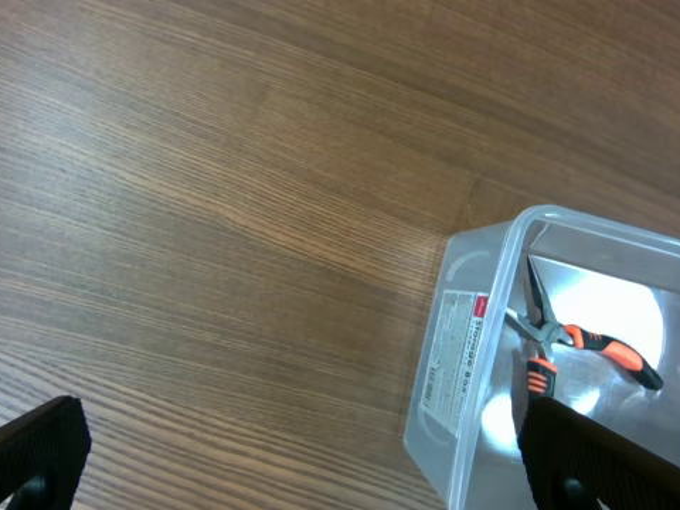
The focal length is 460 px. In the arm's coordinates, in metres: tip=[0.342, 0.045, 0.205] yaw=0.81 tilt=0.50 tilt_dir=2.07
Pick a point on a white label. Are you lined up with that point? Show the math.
White label: at (463, 305)
Where the gripper would land: (252, 310)
Error right in the image ≈ 0.123 m
Error up in the image ≈ 0.008 m
Image right, in the arm's axes = (cos(yaw), sin(yaw)) = (cos(0.81), sin(0.81)) = (0.689, 0.724)
Image up, in the arm's axes = (-sin(yaw), cos(yaw)) = (-0.724, 0.689)
Move = error right × image right + error up × image up = 0.123 × (0.689, 0.724) + 0.008 × (-0.724, 0.689) = (0.079, 0.095) m
Target = tip + move = (0.342, 0.045) + (0.079, 0.095) = (0.421, 0.140) m
Distance to move = √(0.079² + 0.095²) = 0.124 m
Lined up (within 0.02 m)? 0.124 ≥ 0.02, so no
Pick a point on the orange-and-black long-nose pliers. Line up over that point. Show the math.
Orange-and-black long-nose pliers: at (544, 332)
Where the gripper would land: (252, 310)
Error right in the image ≈ 0.212 m
Error up in the image ≈ -0.017 m
Image right, in the arm's axes = (cos(yaw), sin(yaw)) = (cos(0.81), sin(0.81)) = (0.689, 0.724)
Image up, in the arm's axes = (-sin(yaw), cos(yaw)) = (-0.724, 0.689)
Move = error right × image right + error up × image up = 0.212 × (0.689, 0.724) + (-0.017) × (-0.724, 0.689) = (0.158, 0.142) m
Target = tip + move = (0.342, 0.045) + (0.158, 0.142) = (0.500, 0.187) m
Distance to move = √(0.158² + 0.142²) = 0.212 m
Lined up to begin with (within 0.02 m)? 0.212 ≥ 0.02, so no
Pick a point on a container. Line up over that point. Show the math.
Container: at (645, 288)
Where the gripper would land: (252, 310)
Error right in the image ≈ 0.311 m
Error up in the image ≈ 0.016 m
Image right, in the arm's axes = (cos(yaw), sin(yaw)) = (cos(0.81), sin(0.81)) = (0.689, 0.724)
Image up, in the arm's axes = (-sin(yaw), cos(yaw)) = (-0.724, 0.689)
Move = error right × image right + error up × image up = 0.311 × (0.689, 0.724) + 0.016 × (-0.724, 0.689) = (0.203, 0.236) m
Target = tip + move = (0.342, 0.045) + (0.203, 0.236) = (0.545, 0.281) m
Distance to move = √(0.203² + 0.236²) = 0.311 m
Lined up to begin with (within 0.02 m)? 0.311 ≥ 0.02, so no
